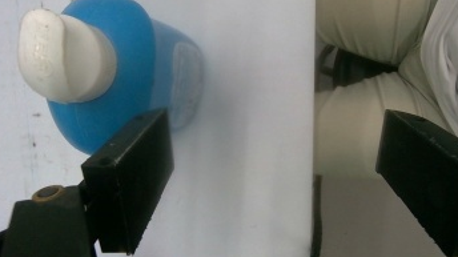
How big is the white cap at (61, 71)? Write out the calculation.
Physical span ~ 3.2 cm
Edge pixels: (54, 100), (76, 19)
Span in pixels = sqrt((76 - 54)**2 + (100 - 19)**2) = 84 px
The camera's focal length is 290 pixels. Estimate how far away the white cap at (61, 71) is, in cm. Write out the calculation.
Depth = focal length * physical span / span in pixels = 290 * 3.2 / 84 = 11.0 cm
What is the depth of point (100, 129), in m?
0.125
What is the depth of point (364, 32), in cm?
43.0
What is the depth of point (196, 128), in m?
0.299
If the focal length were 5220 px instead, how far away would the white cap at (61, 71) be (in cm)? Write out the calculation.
Depth = focal length * physical span / span in pixels = 5220 * 3.2 / 84 = 198.9 cm
